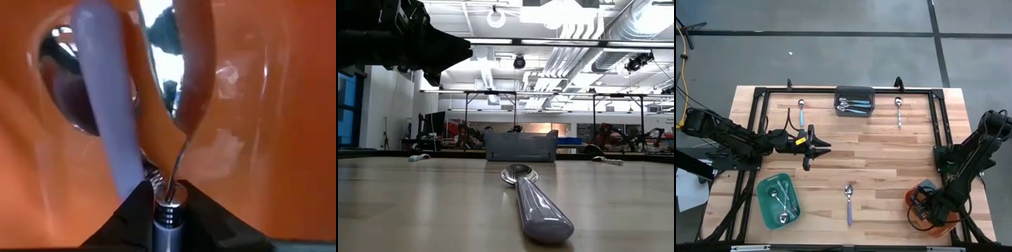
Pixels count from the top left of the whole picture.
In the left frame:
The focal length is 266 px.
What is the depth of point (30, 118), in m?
0.139
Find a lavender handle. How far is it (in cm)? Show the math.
Location: (105, 106)
Edges: (90, 102), (130, 94)
Size in pixels = √((130 - 90)² + (102 - 94)²) = 41 px
Real size ≈ 1.7 cm
Depth = focal length · real size / size in pixels = 266 · 1.7 / 41 = 11.0 cm
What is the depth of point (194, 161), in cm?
14.0
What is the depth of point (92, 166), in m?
0.146
